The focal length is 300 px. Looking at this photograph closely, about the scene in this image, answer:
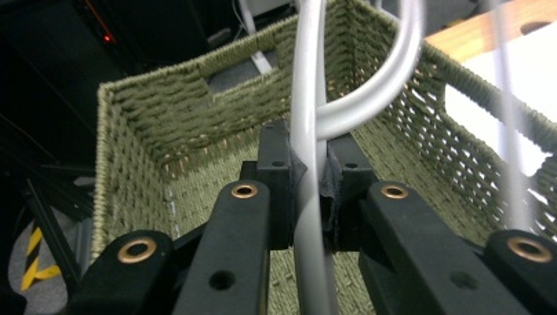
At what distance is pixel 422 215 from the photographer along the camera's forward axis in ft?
0.23

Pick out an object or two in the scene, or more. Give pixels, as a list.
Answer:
- grey hanger (308, 131)

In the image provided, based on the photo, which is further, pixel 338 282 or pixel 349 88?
pixel 349 88

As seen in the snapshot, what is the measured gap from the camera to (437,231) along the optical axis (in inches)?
2.52

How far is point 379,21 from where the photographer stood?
26.2cm

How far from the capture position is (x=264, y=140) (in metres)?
0.10

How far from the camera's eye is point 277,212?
8.6cm

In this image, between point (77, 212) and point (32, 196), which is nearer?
point (32, 196)

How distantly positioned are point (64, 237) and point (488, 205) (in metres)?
1.25

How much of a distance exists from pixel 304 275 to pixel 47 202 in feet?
4.25

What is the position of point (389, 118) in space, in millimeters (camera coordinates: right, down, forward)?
(118, -41, 317)

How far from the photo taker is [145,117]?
1.015ft

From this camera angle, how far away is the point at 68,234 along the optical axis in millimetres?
1132

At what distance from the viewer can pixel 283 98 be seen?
35.0cm

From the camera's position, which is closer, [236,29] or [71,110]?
[71,110]

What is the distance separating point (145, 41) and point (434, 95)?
5.034 feet

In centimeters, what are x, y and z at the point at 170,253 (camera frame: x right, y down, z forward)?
(-2.3, 2.0, 6.4)

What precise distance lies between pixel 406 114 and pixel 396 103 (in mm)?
15
